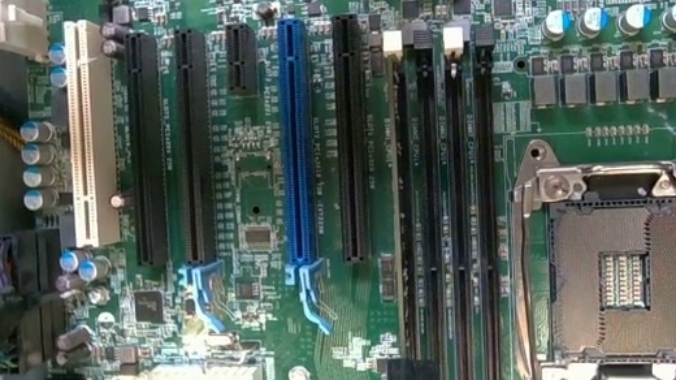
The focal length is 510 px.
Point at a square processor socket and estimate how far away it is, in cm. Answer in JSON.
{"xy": [624, 259], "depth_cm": 18.3}
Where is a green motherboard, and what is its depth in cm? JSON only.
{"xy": [482, 83], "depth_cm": 18.4}
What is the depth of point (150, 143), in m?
0.20
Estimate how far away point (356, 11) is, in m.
0.19
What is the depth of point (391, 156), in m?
0.17
